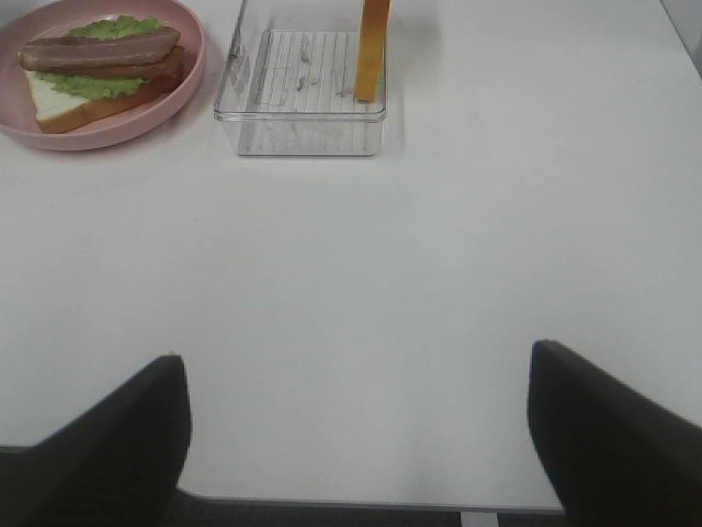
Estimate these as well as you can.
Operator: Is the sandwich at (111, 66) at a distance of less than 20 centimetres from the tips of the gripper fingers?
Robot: nope
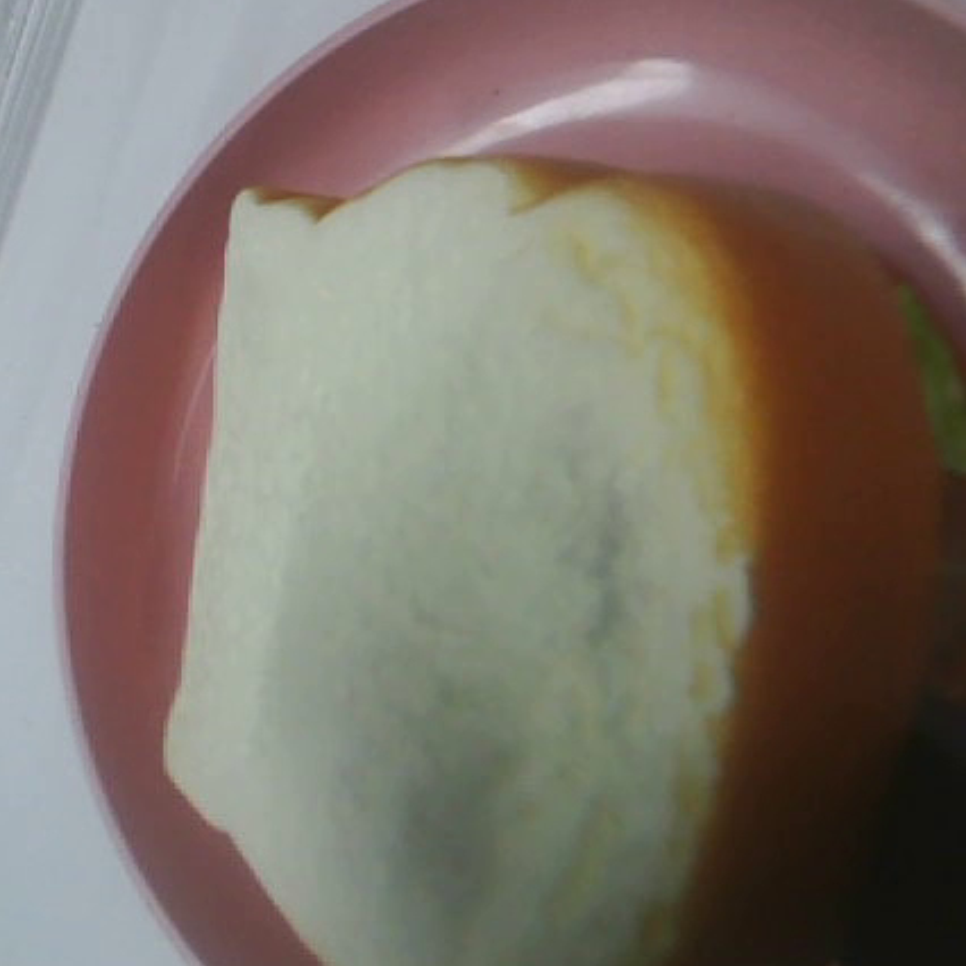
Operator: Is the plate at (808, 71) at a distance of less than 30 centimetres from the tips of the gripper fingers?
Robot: yep
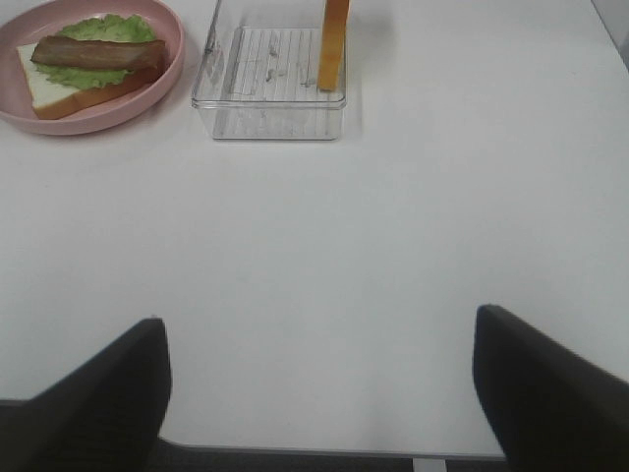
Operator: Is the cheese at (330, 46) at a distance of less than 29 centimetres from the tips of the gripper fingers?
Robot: nope
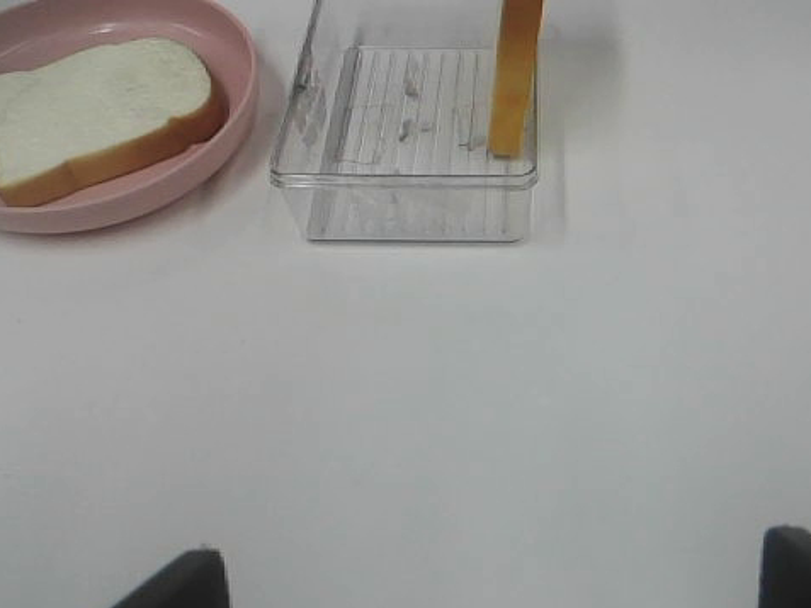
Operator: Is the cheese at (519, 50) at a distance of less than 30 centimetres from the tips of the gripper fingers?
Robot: nope
